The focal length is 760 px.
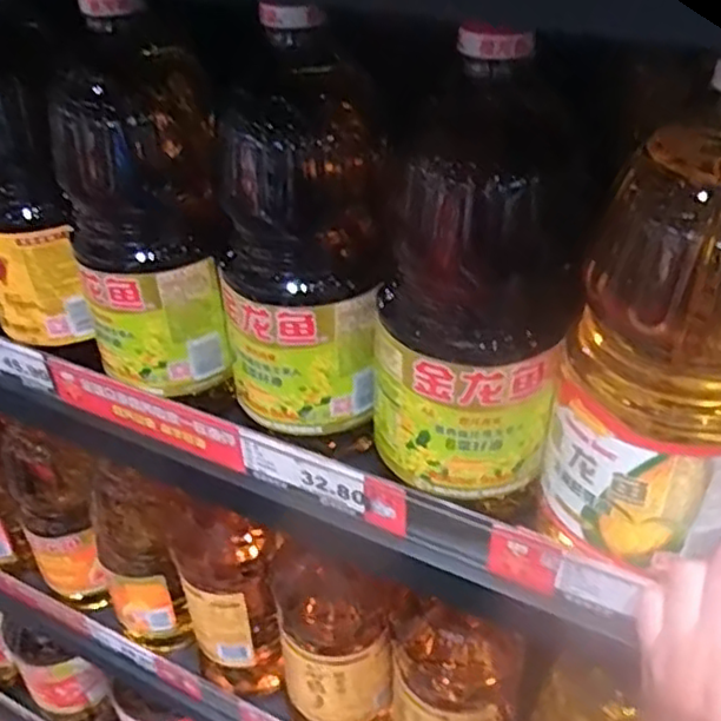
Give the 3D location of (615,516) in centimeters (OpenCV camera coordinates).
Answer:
(12.8, 7.8, 38.0)

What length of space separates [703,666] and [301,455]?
247 mm

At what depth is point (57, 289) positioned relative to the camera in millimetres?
531

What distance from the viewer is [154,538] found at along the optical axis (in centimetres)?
71.2

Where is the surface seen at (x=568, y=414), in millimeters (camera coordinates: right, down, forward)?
(104, 27, 381)

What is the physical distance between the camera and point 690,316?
316 mm

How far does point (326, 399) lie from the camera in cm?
47.2

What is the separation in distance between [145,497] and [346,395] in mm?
311

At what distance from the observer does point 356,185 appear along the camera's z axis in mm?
421

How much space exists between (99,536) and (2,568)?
206mm

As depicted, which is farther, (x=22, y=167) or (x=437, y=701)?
(x=437, y=701)

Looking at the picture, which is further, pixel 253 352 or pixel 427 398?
pixel 253 352

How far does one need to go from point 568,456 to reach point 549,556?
61 mm

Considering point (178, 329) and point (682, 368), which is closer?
point (682, 368)

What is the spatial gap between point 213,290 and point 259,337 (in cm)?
6.1

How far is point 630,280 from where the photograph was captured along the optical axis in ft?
1.07

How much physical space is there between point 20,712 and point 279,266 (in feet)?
3.51

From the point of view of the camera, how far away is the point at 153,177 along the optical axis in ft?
1.47

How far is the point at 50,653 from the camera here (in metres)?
1.07

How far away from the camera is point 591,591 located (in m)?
0.41

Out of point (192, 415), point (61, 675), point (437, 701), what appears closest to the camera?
point (192, 415)

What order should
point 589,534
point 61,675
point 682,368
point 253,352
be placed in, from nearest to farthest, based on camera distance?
point 682,368 → point 589,534 → point 253,352 → point 61,675

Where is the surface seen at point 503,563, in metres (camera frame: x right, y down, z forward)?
(0.081, 0.116, 0.432)
